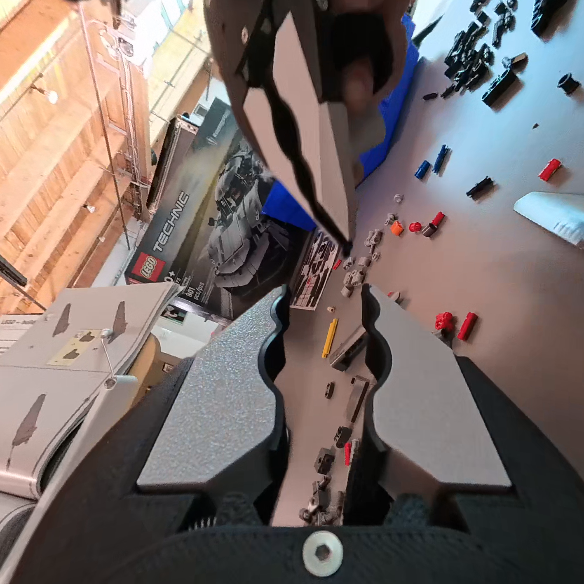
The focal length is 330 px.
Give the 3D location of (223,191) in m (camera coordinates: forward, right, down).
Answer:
(0.653, -0.122, -0.183)

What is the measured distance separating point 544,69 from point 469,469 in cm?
26.3

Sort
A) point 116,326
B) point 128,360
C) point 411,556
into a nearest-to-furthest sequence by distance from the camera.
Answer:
point 411,556, point 128,360, point 116,326

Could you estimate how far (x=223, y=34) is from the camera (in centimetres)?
20.3

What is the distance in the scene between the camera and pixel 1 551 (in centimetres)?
25.4

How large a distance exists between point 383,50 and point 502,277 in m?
0.128

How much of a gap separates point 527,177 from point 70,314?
0.509 m

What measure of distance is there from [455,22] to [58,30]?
480.5 centimetres

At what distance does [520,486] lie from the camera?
5.4cm

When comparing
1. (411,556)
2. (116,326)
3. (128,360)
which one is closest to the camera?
(411,556)

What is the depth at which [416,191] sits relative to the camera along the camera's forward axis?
0.306 metres

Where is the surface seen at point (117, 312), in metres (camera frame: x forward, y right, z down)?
(0.431, -0.210, 0.027)

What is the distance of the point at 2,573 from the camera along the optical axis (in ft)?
0.799

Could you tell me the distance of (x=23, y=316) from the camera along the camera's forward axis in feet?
1.632

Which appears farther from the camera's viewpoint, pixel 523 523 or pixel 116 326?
pixel 116 326

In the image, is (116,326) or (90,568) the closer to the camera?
(90,568)

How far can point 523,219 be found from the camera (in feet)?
0.558

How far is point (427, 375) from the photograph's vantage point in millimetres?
82

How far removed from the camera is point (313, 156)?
0.174 meters

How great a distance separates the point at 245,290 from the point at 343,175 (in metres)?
0.478

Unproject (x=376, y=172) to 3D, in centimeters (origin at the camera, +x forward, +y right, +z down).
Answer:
(44.2, 11.4, -15.4)

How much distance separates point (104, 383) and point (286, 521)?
21.3 centimetres
